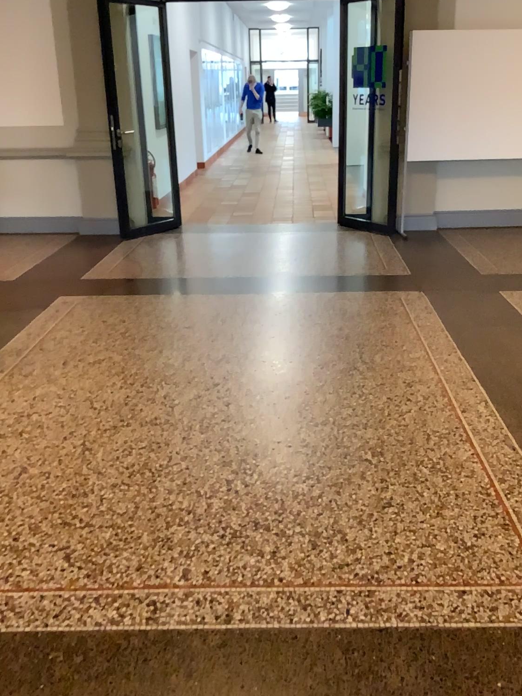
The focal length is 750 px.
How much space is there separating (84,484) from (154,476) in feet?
0.89

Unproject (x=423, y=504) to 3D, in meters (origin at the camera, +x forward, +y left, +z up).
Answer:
(2.74, -0.60, -0.58)

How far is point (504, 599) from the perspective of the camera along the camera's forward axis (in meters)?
2.21

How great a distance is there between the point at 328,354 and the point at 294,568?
2038 mm

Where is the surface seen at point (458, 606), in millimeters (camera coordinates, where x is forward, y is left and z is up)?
(2189, -587, -769)

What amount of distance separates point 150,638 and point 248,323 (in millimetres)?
2939

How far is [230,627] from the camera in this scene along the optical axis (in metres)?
2.15

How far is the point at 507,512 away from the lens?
8.76 ft

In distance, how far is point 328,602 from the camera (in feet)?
7.31

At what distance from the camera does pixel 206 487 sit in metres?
2.91

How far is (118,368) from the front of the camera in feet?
13.7

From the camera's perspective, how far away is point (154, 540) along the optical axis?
2.57 m

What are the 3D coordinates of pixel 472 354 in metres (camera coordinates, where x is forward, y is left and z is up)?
(4.23, -1.21, -0.04)

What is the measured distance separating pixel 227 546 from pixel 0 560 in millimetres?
751

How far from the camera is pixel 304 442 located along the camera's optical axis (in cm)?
327

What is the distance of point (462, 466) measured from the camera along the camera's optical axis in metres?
3.01

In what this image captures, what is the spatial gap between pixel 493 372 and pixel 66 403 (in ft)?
7.33
